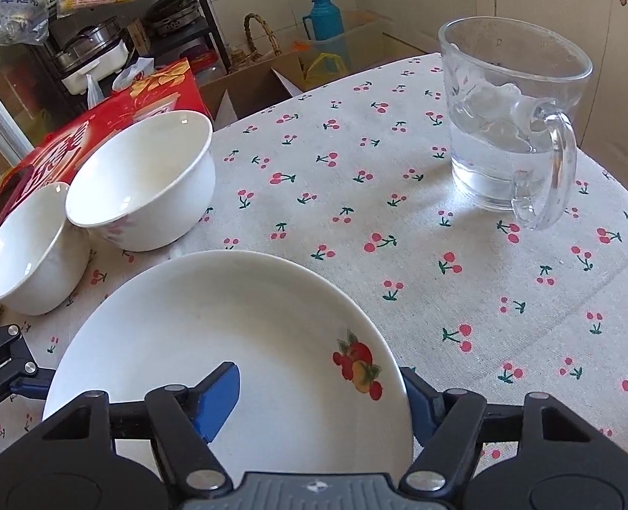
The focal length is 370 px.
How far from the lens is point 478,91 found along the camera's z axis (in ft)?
0.498

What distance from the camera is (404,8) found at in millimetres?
1227

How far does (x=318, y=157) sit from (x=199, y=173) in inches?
3.53

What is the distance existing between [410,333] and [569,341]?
84mm

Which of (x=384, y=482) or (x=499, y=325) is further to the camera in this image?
(x=499, y=325)

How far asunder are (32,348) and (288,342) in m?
0.220

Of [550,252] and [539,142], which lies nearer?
[539,142]

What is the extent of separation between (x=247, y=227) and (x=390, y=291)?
0.332 feet

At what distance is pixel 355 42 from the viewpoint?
4.509 feet

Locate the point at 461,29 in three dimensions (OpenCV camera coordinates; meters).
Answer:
(0.079, -0.125, 0.165)

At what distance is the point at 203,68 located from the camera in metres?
1.199

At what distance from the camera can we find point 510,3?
2.522ft

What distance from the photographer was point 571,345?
14.9cm

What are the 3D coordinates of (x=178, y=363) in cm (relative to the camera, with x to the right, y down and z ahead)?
(-6.5, 5.1, 16.5)

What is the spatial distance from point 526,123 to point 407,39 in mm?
1494

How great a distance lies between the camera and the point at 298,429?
13.4cm

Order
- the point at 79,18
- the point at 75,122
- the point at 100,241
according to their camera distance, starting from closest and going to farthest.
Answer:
the point at 100,241
the point at 75,122
the point at 79,18

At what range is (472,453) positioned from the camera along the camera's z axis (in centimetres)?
6.3

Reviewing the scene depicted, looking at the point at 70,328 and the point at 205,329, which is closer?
the point at 205,329

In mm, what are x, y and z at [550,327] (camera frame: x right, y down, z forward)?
(119, 34, 157)

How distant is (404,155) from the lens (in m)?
0.247

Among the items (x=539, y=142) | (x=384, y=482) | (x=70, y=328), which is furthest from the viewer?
(x=70, y=328)

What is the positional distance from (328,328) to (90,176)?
0.213 m
